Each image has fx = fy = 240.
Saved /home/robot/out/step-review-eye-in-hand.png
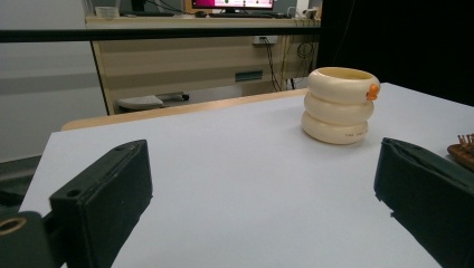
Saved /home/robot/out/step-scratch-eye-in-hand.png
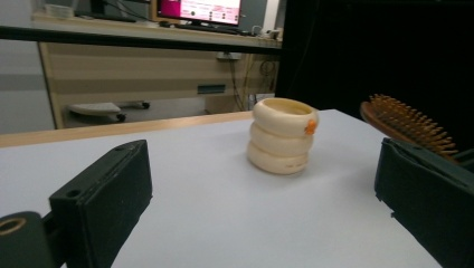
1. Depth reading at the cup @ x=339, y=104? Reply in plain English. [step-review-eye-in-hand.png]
About 33.7 centimeters.
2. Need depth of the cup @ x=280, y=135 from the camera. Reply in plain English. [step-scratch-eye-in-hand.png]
Estimated at 34.9 centimeters.
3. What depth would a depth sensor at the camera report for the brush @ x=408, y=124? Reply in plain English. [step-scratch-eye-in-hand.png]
Maybe 31.7 centimeters.
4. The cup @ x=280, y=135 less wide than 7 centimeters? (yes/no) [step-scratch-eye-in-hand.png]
No.
